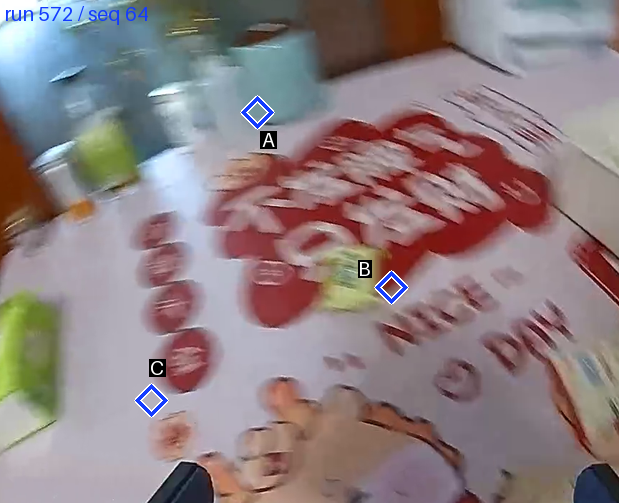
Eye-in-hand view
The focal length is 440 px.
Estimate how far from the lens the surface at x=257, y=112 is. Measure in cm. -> 59.2
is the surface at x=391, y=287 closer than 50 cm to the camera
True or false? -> true
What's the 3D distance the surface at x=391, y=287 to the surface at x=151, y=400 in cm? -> 21.7
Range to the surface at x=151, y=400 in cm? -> 33.0
